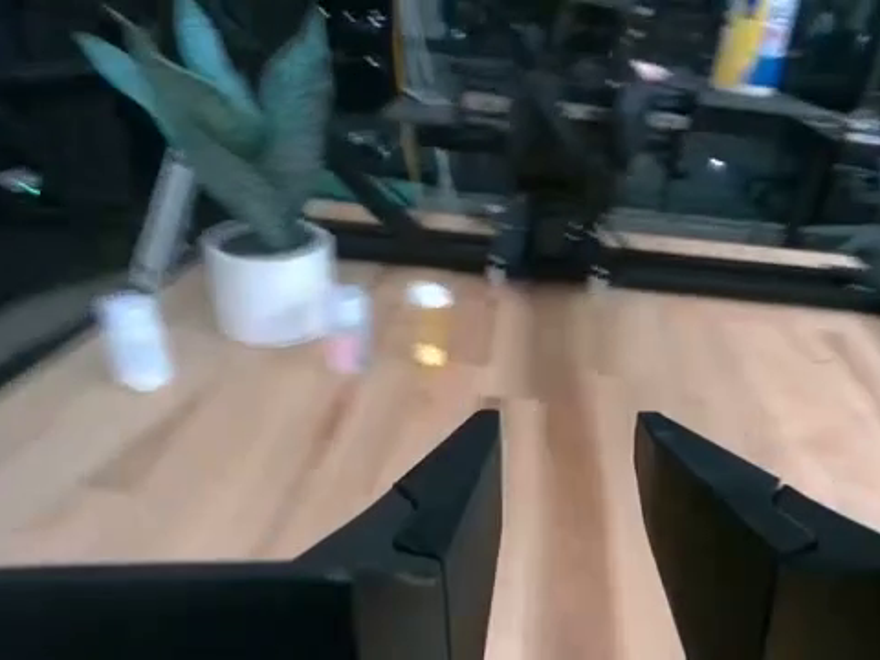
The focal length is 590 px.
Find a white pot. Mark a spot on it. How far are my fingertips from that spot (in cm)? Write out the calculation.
Where the fingertips would meet: at (579, 431), depth ~ 10.9 cm
White pot: at (272, 285), depth ~ 45.2 cm
Ahead = object depth - fingertip depth = 45.2 - 10.9 = 34.3 cm
Right of the fingertips ~ -20.1 cm
Down from the fingertips ~ -5.3 cm
Distance = sqrt(ahead**2 + right**2 + down**2) = sqrt(34.3**2 + (-20.1)**2 + (-5.3)**2) = 40.1 cm
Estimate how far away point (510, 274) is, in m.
0.626
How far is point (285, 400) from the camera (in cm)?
41.6
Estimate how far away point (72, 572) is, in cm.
3.5
